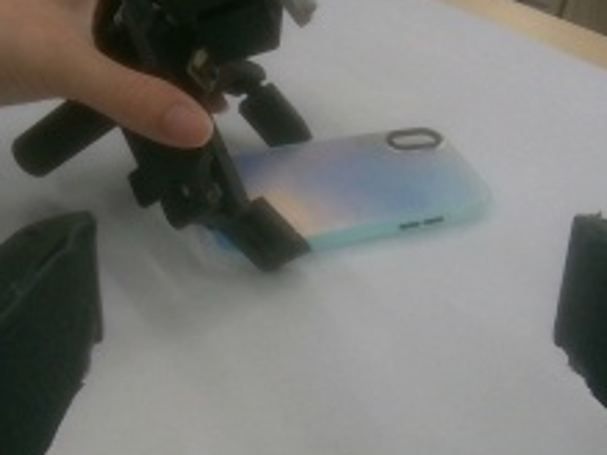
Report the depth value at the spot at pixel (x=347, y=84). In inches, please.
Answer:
16.1 in.
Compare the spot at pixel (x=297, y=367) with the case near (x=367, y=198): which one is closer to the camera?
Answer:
The spot at pixel (x=297, y=367).
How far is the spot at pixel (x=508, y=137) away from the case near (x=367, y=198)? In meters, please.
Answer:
0.111 m.
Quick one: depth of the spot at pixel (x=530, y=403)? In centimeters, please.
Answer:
23.8 cm.
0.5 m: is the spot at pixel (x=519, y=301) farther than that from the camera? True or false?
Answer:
False.
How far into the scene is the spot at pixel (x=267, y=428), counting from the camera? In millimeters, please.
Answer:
227 mm.
